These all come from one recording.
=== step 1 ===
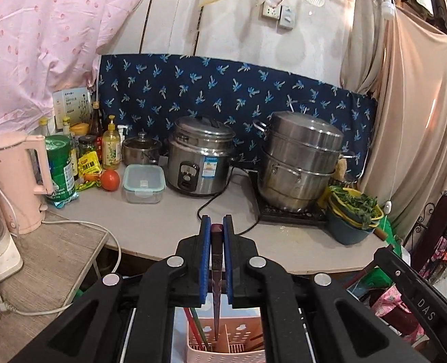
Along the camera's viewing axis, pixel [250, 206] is 32.1 inches out.
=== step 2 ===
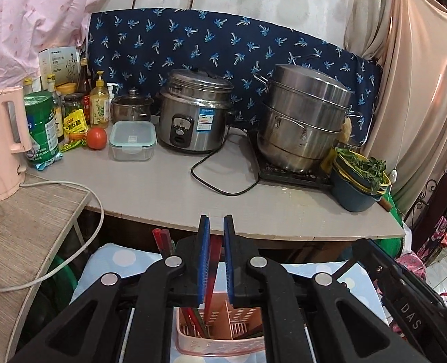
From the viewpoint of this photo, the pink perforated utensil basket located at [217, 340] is 7.0 inches away.
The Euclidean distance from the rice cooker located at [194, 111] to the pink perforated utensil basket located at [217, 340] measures 23.1 inches.
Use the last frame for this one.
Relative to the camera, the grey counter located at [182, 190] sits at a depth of 21.7 inches.
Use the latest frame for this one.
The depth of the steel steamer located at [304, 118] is 21.8 inches.
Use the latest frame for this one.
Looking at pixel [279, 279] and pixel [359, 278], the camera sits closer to pixel [279, 279].
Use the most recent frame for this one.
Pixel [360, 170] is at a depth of 21.9 inches.
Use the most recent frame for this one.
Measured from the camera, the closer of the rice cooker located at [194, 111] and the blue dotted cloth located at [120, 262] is the blue dotted cloth.
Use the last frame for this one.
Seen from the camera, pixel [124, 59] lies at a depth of 30.0 inches.
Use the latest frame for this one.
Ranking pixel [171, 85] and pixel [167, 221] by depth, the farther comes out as pixel [171, 85].
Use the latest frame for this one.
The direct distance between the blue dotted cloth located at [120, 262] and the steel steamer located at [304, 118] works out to 23.4 inches.
